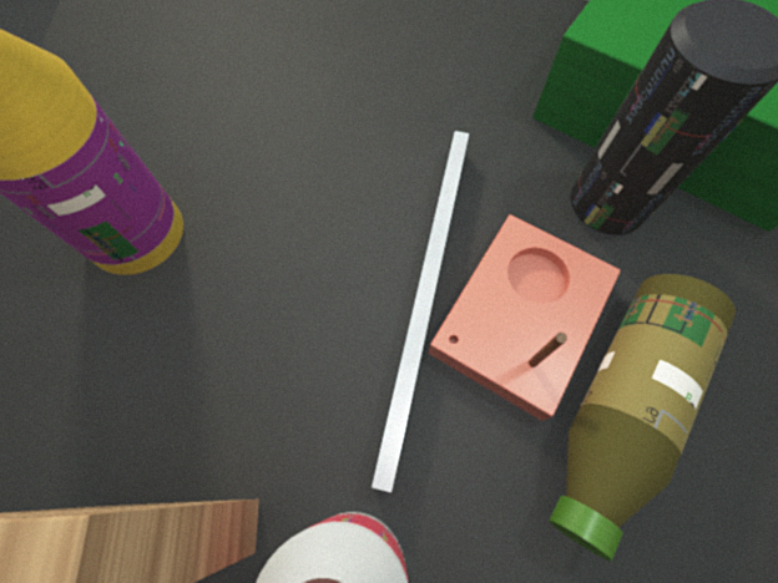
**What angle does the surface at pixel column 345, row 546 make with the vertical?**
32 deg

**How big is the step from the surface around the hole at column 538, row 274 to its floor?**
9 mm

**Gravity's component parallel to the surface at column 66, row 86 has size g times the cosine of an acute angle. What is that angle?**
29 deg

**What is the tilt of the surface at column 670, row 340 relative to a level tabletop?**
17 deg

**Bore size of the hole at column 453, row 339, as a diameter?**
6 mm

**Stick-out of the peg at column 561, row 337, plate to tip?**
48 mm

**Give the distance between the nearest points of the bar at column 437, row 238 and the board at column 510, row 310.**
4 mm

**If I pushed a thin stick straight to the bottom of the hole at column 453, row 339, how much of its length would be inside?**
9 mm

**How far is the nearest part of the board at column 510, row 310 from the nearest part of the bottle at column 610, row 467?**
10 mm

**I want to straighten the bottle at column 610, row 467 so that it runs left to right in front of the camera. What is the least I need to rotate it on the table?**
56 deg

